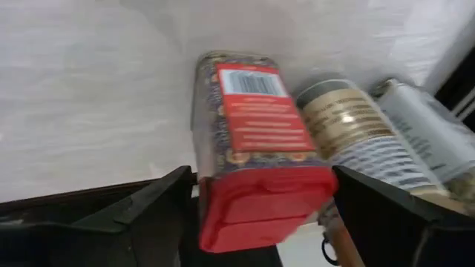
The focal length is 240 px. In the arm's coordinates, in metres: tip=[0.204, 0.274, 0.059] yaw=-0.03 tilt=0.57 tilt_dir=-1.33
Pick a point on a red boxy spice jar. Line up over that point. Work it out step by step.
Red boxy spice jar: at (268, 181)
Where the gripper would land: (263, 175)
Offset right in the image ≈ -0.004 m
Offset up in the image ≈ 0.024 m, ignoring height (the point only appears below the landing spot because of the viewpoint)
Image right, in the arm's axes = (cos(yaw), sin(yaw)) = (cos(-0.03), sin(-0.03)) = (1.000, -0.030)
Image up, in the arm's axes = (-sin(yaw), cos(yaw)) = (0.030, 1.000)
Move = offset right × image right + offset up × image up = -0.004 × (1.000, -0.030) + 0.024 × (0.030, 1.000) = (-0.003, 0.024) m
Goal = tip + move = (0.204, 0.274) + (-0.003, 0.024) = (0.201, 0.298) m
Length of the move = √((-0.003)² + 0.024²) = 0.024 m
Lined up before moving (within 0.02 m)? 0.024 ≥ 0.02, so no
